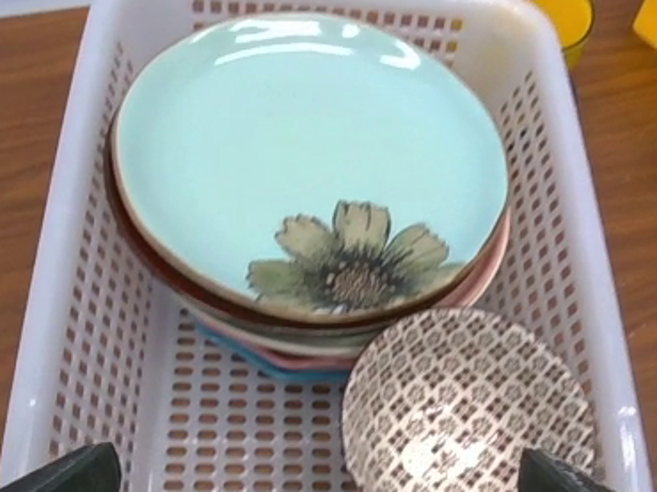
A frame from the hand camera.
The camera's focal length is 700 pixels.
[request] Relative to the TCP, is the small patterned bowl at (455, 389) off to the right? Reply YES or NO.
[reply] YES
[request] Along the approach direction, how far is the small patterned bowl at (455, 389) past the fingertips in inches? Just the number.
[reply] 6
